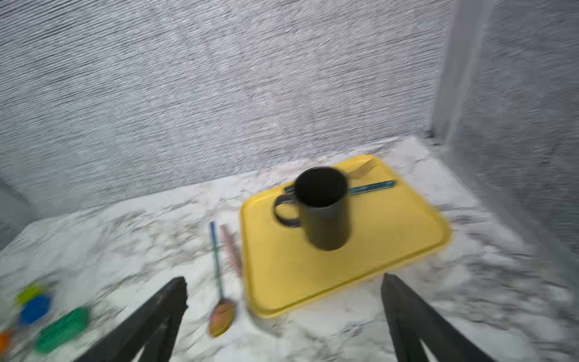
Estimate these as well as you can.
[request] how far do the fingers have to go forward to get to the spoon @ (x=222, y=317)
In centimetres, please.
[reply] 10.5 centimetres
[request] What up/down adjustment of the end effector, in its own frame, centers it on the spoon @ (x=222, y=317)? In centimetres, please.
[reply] down 20.0 centimetres
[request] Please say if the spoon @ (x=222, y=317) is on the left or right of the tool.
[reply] left
